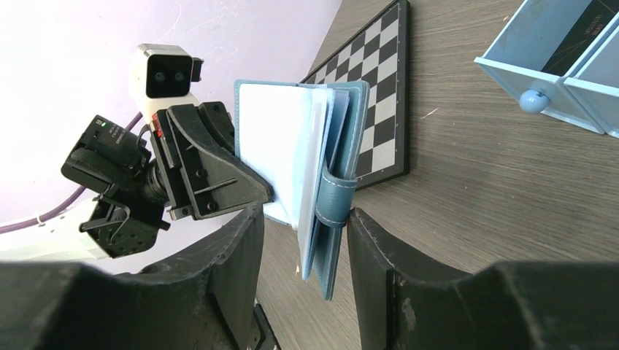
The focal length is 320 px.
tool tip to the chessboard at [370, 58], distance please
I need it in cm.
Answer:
41.2 centimeters
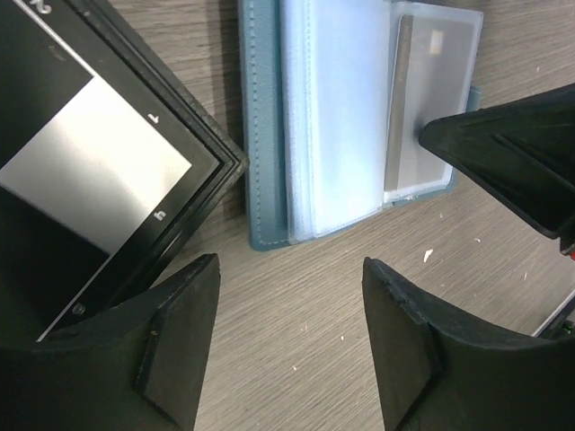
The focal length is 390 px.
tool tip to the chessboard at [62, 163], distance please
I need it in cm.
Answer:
8.2 centimeters
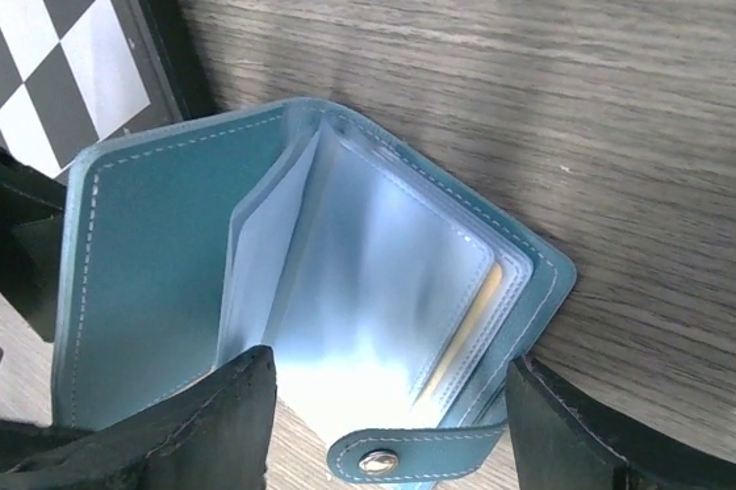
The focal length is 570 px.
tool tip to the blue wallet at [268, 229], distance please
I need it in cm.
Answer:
4.7 centimeters
